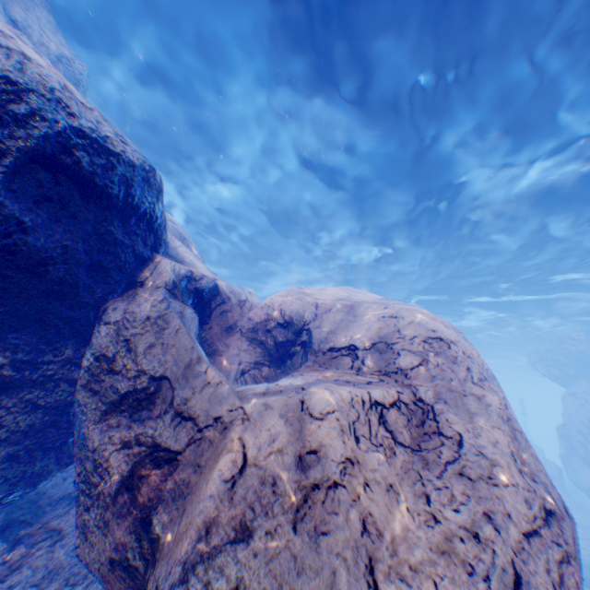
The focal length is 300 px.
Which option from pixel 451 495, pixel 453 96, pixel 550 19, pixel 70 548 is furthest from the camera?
pixel 453 96

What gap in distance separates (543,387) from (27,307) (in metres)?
70.2

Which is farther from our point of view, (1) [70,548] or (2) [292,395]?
(1) [70,548]

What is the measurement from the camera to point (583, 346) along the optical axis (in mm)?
23125

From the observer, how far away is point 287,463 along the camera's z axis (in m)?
2.85

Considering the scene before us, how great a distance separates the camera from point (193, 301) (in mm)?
5152

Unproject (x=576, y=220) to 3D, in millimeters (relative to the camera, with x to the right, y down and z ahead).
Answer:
(11837, -3119, 12398)

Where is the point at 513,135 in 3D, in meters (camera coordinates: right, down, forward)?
(6.90, -5.04, 9.30)

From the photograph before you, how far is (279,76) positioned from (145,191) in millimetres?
6869

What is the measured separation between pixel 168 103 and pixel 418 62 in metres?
8.03

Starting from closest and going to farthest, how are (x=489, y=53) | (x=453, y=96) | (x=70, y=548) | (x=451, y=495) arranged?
(x=451, y=495)
(x=70, y=548)
(x=489, y=53)
(x=453, y=96)

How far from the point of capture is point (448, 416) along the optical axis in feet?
11.8

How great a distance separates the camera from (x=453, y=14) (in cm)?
680

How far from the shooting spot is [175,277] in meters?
4.59

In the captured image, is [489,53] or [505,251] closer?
[489,53]

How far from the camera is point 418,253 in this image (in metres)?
16.8

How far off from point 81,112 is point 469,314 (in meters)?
27.5

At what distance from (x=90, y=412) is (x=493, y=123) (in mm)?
12180

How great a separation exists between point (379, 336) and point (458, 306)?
21.6 meters

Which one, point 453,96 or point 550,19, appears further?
point 453,96

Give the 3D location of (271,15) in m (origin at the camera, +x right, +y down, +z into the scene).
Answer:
(-0.59, -6.98, 7.36)

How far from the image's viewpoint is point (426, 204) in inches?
507

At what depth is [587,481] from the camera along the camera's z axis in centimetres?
1923
